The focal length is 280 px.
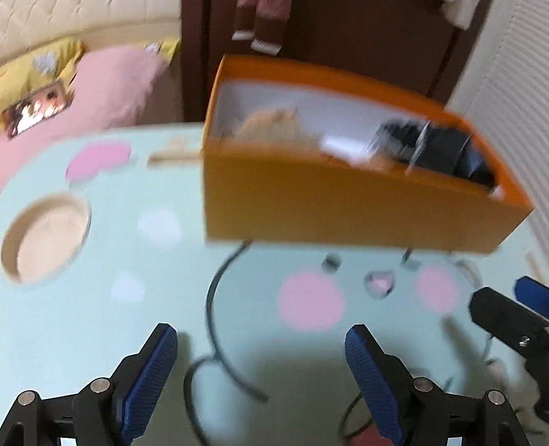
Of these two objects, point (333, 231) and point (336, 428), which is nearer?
point (336, 428)

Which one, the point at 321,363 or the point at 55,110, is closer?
the point at 321,363

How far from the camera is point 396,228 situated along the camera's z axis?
0.498 ft

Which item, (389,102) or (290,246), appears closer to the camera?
(290,246)

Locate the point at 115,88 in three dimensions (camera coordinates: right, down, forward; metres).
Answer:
(-0.306, -0.277, 0.440)

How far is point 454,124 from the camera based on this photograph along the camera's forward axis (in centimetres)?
22.8

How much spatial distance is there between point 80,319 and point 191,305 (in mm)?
61

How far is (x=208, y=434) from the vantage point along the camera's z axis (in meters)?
0.089

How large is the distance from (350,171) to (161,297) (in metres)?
0.107

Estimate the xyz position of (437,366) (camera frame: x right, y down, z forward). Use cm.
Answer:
(9.6, 7.8, 12.4)

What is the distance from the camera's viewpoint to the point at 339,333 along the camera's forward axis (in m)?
0.131

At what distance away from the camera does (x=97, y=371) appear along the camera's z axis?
0.313 feet

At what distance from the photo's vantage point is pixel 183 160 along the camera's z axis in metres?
0.199

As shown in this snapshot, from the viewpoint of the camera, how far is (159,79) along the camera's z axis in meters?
0.555

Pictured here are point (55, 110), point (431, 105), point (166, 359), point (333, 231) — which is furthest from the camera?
point (55, 110)

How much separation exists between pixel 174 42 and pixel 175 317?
739mm

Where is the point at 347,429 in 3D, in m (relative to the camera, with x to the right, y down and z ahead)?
(0.035, 0.092, 0.098)

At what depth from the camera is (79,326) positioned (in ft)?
0.351

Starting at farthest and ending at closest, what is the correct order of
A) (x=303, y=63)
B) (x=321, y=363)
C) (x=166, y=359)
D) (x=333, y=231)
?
1. (x=303, y=63)
2. (x=333, y=231)
3. (x=321, y=363)
4. (x=166, y=359)

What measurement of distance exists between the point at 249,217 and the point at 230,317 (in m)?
0.050

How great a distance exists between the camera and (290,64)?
0.191 meters

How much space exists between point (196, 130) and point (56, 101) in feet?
1.435

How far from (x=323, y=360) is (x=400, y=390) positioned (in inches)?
2.34
